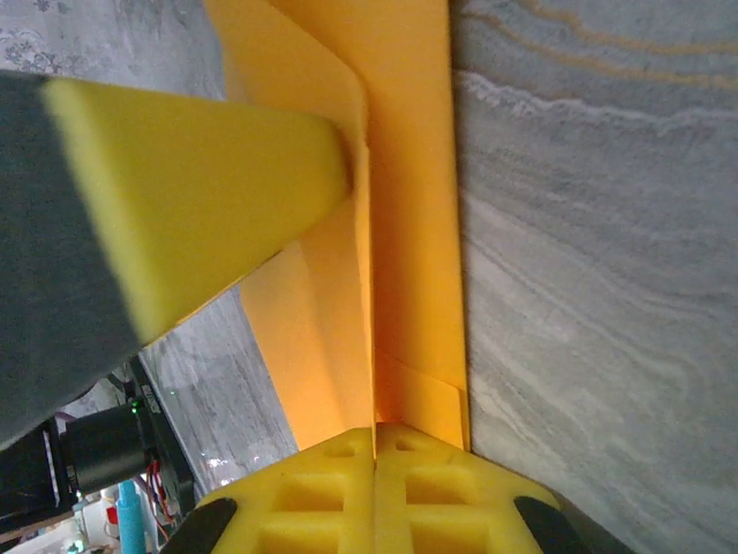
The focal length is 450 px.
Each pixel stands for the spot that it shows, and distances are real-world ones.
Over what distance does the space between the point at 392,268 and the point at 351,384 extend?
36mm

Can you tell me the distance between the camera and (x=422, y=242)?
77 millimetres

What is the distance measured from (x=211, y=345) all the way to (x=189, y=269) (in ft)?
0.515

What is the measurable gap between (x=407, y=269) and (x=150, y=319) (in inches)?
1.65

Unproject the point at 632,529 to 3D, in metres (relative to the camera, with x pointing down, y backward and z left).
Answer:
(0.032, -0.057, -0.034)

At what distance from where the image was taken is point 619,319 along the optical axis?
54mm

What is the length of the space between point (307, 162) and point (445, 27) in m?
0.029

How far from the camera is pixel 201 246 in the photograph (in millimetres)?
64

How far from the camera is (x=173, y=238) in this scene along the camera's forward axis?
62 mm

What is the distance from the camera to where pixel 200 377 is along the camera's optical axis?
24.1 centimetres

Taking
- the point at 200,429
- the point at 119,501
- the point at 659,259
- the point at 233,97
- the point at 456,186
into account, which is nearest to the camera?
the point at 659,259

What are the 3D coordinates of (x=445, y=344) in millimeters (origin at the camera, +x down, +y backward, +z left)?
(11, -77, -13)

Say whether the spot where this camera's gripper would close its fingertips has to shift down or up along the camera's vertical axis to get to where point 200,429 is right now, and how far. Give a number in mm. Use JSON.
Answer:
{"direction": "down", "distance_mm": 55}

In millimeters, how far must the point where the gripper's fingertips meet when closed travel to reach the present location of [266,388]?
75

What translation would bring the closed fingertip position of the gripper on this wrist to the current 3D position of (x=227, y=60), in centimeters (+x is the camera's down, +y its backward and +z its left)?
(-10.0, -3.9, 4.3)

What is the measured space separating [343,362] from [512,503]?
53 millimetres

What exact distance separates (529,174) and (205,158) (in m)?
0.045

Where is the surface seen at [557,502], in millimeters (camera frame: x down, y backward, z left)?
(33, -66, -28)

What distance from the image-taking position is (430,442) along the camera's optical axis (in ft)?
0.267

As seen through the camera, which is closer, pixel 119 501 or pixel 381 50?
pixel 381 50

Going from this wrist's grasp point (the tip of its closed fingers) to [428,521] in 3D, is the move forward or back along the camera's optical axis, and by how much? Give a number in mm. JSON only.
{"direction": "back", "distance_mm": 35}

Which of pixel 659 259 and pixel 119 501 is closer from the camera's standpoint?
pixel 659 259

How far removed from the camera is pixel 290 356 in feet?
0.436

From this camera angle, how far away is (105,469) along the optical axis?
0.353 metres

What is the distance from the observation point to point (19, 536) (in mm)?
317

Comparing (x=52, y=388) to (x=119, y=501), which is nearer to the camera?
(x=52, y=388)

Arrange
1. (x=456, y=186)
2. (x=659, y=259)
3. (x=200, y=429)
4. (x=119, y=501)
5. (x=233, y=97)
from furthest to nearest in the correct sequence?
(x=119, y=501)
(x=200, y=429)
(x=233, y=97)
(x=456, y=186)
(x=659, y=259)
